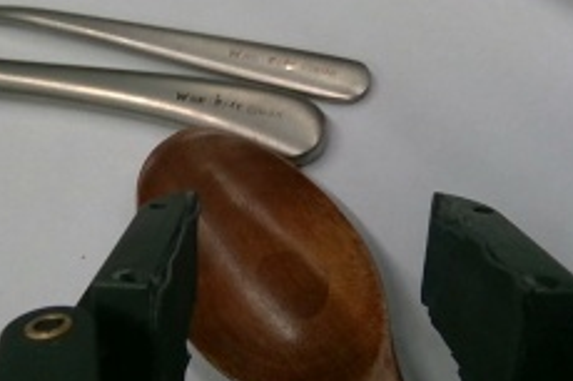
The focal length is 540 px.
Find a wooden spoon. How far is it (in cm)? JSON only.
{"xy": [290, 317], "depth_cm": 9.3}
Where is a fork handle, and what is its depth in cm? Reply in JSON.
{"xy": [330, 78], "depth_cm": 13.9}
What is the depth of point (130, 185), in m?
0.138
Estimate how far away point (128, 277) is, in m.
0.069
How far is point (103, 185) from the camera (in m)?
0.139
